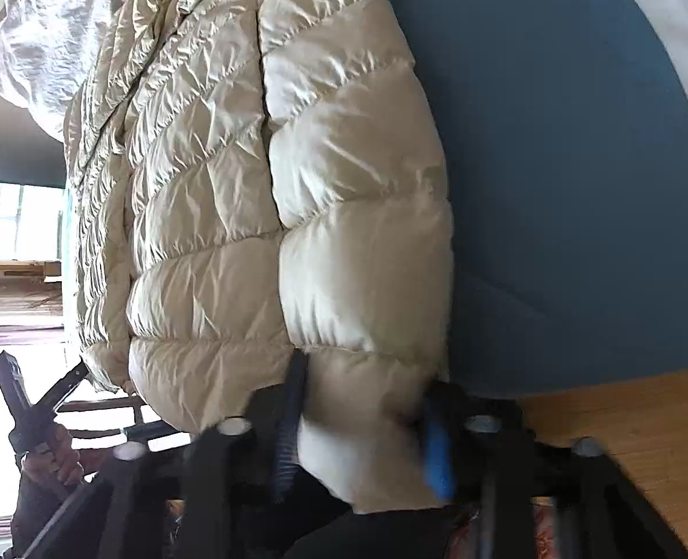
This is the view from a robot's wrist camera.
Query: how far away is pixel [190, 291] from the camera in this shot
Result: approx. 0.173 meters
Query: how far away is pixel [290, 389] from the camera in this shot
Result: approx. 0.095 meters
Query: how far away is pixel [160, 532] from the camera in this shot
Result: approx. 0.053 meters
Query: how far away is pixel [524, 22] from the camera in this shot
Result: approx. 0.087 meters
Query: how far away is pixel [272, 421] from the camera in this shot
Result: approx. 0.081 meters
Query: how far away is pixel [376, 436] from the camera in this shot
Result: approx. 0.092 meters
